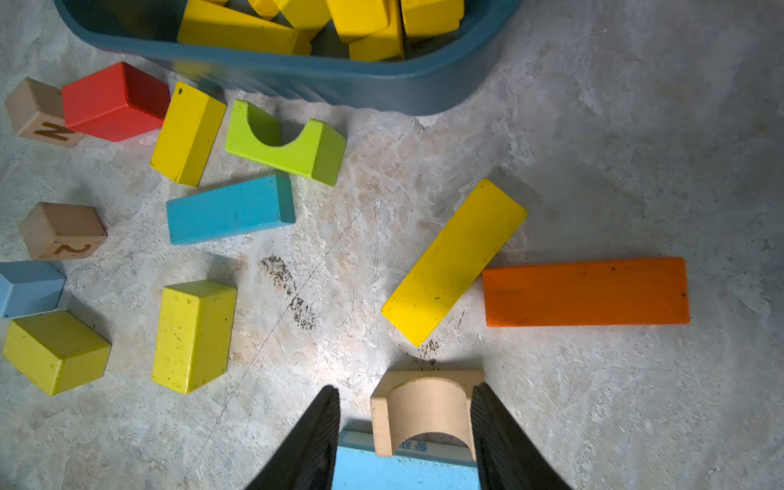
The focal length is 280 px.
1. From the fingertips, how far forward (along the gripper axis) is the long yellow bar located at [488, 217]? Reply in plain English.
Projected onto the approach axis, the distance from the fingertips to the long yellow bar located at [488, 217] comes to 72 mm.
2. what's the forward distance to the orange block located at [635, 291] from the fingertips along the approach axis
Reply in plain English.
The approach depth from the fingertips to the orange block located at [635, 291] is about 45 mm.
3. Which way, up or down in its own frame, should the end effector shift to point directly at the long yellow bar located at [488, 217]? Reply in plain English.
For pointing at the long yellow bar located at [488, 217], the required vertical shift in the gripper's frame is up.
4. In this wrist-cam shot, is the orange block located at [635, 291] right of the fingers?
Yes
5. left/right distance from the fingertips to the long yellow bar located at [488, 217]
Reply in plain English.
Measured left/right from the fingertips, the long yellow bar located at [488, 217] sits 47 mm to the right.
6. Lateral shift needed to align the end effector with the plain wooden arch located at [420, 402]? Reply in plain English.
Relative to the jaws, the side-to-side position of the plain wooden arch located at [420, 402] is 13 mm to the right.
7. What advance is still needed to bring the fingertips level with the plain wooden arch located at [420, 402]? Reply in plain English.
Measured along the approach axis, the fingertips are short of the plain wooden arch located at [420, 402] by 39 mm.
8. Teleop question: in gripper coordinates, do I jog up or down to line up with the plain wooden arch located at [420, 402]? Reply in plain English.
For pointing at the plain wooden arch located at [420, 402], the required vertical shift in the gripper's frame is down.
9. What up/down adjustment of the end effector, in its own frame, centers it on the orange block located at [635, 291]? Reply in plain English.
In gripper coordinates, the vertical delta from the gripper's pointing axis to the orange block located at [635, 291] is 10 mm up.
